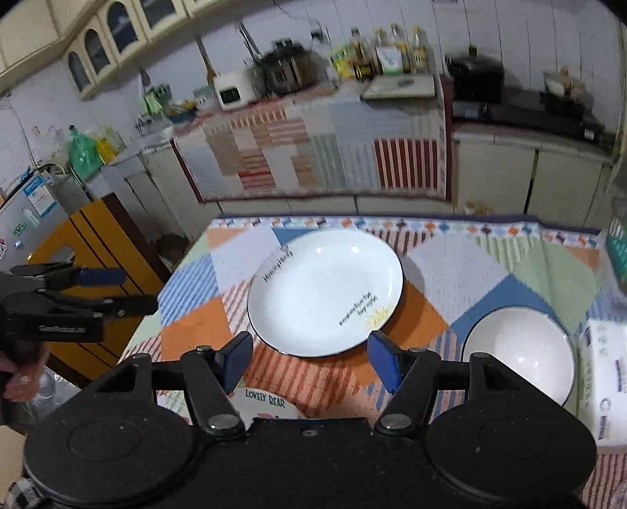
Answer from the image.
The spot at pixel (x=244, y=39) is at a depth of 1.2 m.
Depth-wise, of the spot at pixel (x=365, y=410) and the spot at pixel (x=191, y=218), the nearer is the spot at pixel (x=365, y=410).
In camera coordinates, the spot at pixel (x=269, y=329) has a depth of 0.4 m.
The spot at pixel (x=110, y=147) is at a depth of 1.8 m.
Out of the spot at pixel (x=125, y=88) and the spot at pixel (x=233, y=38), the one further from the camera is the spot at pixel (x=125, y=88).
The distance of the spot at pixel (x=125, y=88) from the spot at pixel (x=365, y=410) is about 2.5 m.
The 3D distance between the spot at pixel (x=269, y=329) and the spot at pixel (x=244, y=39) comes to 1.6 m.
